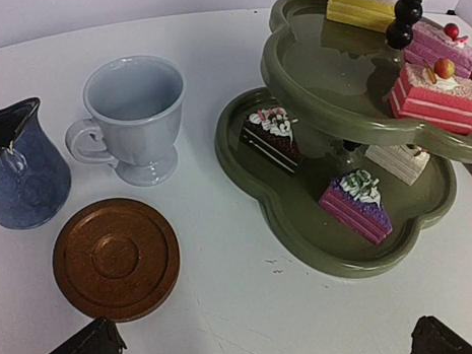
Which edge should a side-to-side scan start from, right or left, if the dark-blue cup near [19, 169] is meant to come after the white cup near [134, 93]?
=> Right.
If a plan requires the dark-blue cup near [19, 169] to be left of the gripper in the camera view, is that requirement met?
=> Yes.
